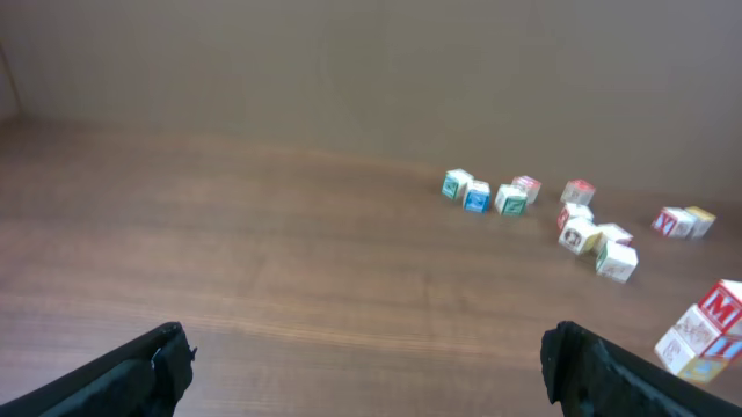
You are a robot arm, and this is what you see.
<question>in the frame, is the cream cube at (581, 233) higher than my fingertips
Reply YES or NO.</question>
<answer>YES</answer>
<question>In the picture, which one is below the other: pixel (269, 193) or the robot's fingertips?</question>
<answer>the robot's fingertips</answer>
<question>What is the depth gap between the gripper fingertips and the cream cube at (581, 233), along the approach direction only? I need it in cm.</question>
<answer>32.7</answer>
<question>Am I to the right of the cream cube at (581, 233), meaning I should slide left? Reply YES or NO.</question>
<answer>NO</answer>
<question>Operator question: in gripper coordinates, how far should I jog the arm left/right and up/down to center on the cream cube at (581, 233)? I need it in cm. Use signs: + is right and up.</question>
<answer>[25.5, -15.4]</answer>
